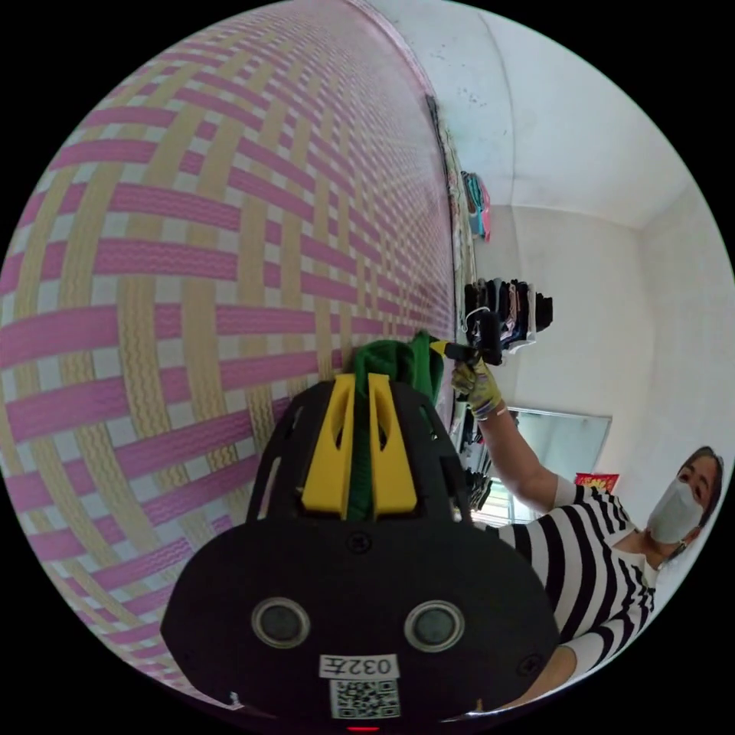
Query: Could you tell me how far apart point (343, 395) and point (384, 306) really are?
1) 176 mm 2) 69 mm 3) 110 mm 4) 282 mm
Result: 3)
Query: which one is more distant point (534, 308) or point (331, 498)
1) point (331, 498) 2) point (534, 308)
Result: 2)
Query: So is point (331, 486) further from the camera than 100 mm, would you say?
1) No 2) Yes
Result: 1)
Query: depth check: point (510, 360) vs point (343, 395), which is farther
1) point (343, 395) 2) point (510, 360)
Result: 2)
